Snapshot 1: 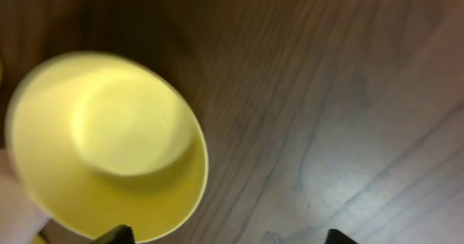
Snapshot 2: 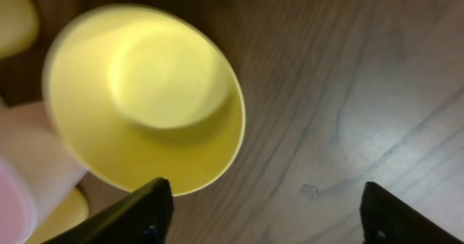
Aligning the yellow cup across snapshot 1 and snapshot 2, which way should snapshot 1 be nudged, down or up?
up
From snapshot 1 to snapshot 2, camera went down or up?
down
